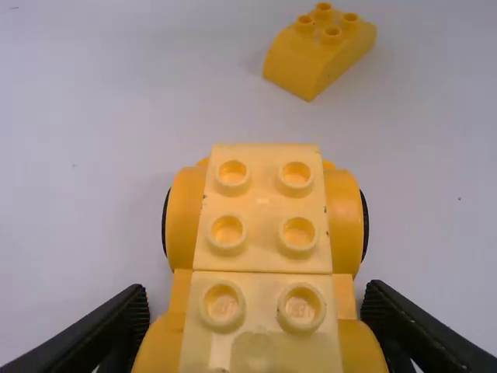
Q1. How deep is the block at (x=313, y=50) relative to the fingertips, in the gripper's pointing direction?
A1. Roughly 88 mm.

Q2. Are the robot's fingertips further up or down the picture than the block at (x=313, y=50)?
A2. Down.

